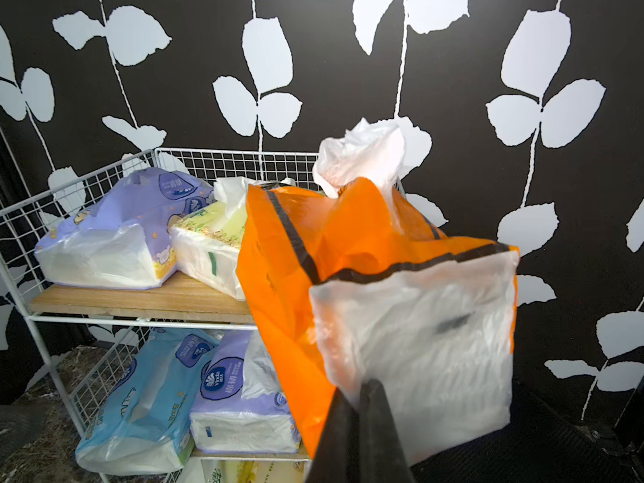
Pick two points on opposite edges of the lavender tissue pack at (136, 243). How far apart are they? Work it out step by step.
Actual size ≈ 7.9 cm
Endpoints: (103, 197), (163, 280)
Size in the image = √((163 - 103)² + (280 - 197)²) = 102 px
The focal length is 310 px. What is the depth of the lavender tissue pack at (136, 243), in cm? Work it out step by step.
Distance from the camera = focal length · actual size / size in the image = 310 · 7.9 / 102 = 24.0 cm
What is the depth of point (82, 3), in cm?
45.7
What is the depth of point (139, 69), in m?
0.481
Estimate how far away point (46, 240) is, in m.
0.247
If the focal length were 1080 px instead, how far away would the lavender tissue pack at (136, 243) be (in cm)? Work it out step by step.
Distance from the camera = focal length · actual size / size in the image = 1080 · 7.9 / 102 = 83.6 cm
